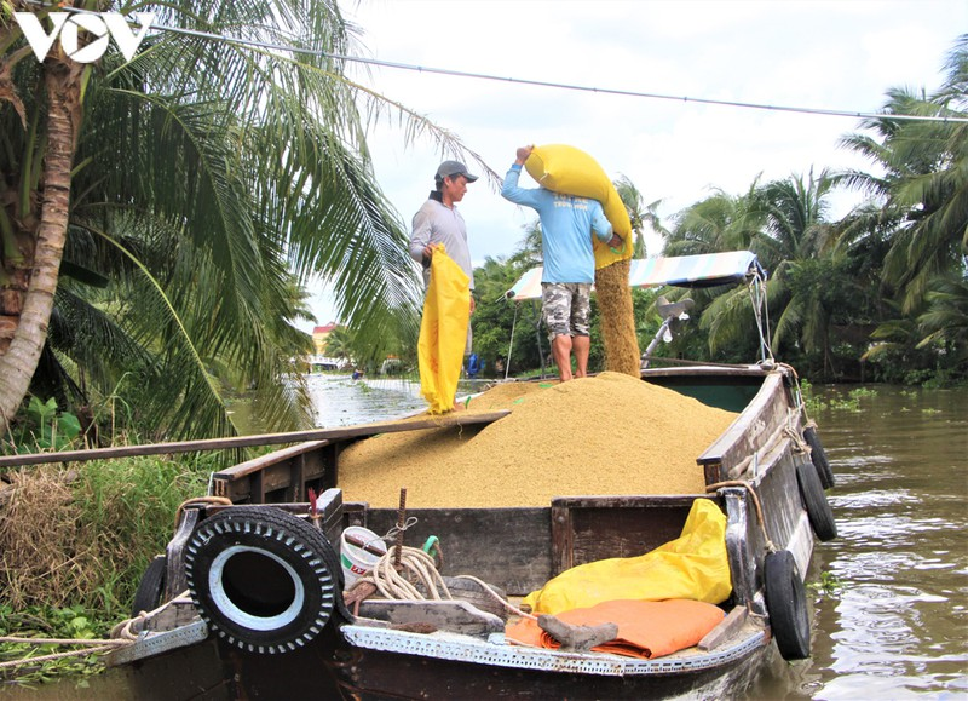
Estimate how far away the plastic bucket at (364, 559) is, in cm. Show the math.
Opposite edges: (349, 526), (349, 588)
True size ≈ 23.4 cm
Size in pixels = 588 − 526 = 62 px
Focal length ≈ 950 px
Distance from the camera = focal length × true size / size in pixels = 950 × 23.4 / 62 = 358.5 cm
